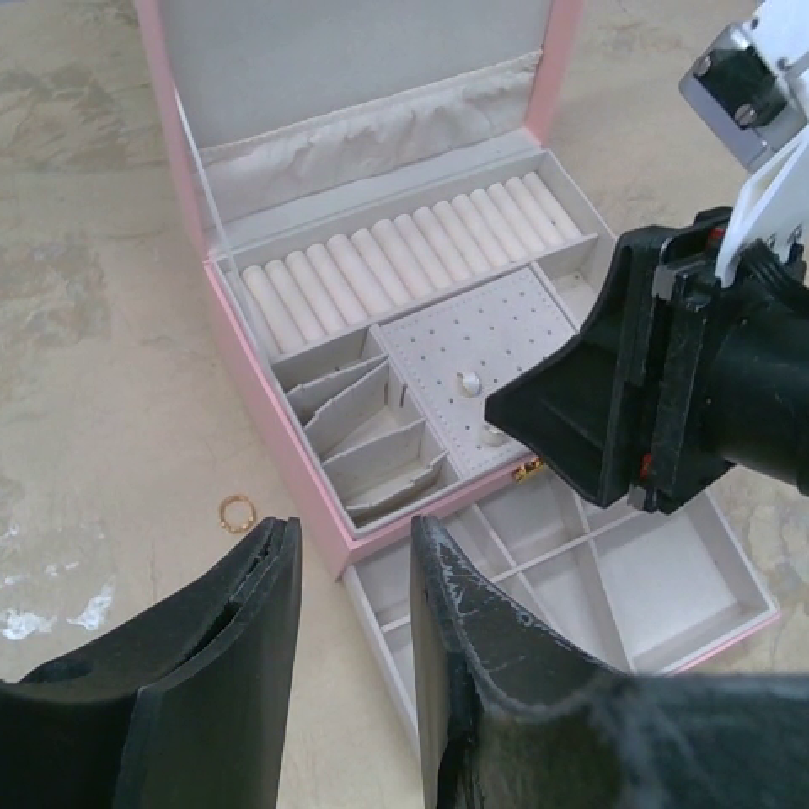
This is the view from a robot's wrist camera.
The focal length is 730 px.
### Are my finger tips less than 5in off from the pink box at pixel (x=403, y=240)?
No

